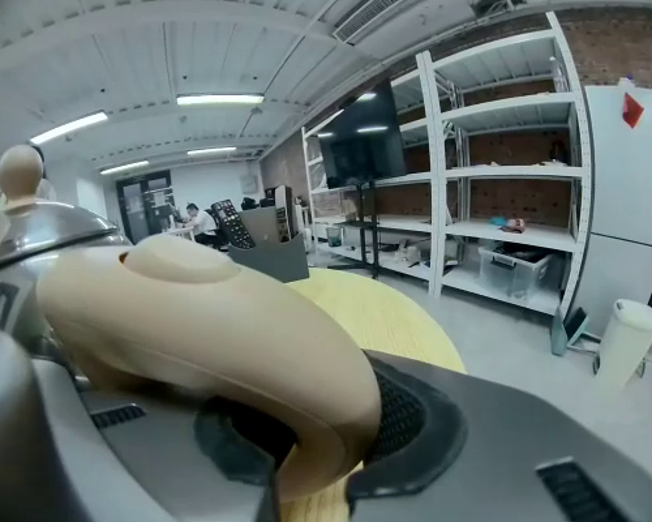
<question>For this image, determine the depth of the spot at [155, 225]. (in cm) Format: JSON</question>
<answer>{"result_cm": 446.9}</answer>
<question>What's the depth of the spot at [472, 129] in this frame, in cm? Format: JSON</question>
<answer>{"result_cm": 125.7}</answer>
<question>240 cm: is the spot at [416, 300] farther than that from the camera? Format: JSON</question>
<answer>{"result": false}</answer>
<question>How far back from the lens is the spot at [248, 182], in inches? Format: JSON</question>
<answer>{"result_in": 205.3}</answer>
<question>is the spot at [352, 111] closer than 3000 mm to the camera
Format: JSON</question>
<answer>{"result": true}</answer>
